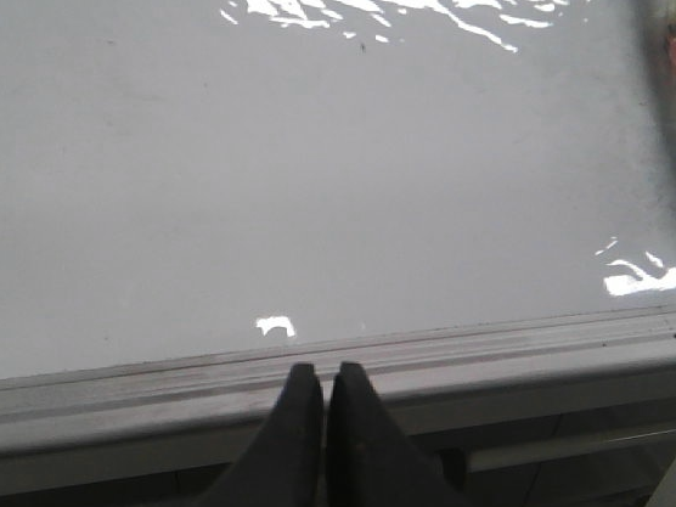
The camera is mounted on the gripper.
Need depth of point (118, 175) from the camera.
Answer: 17.5 centimetres
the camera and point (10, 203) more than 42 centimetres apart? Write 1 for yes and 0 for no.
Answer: 0
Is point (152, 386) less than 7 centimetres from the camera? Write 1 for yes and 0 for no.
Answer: 0
